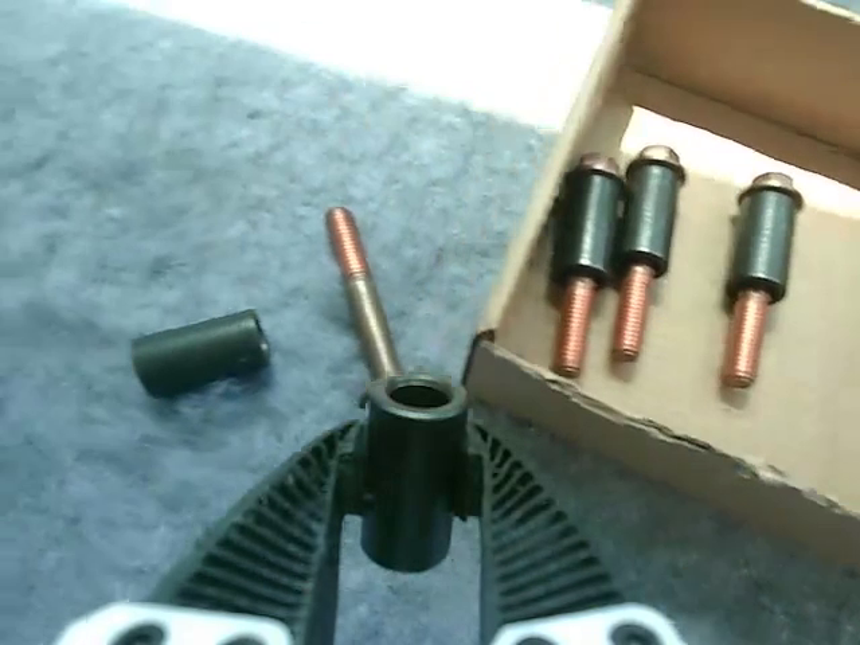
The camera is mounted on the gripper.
To get to the copper bolt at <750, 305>, does the cardboard box at <757, 73> need to travel up or down in the frame?
(A) up
(B) down
Answer: (B)
Does the copper bolt need moving right or left to be centred horizontally in the frame?
(A) right
(B) left
Answer: (B)
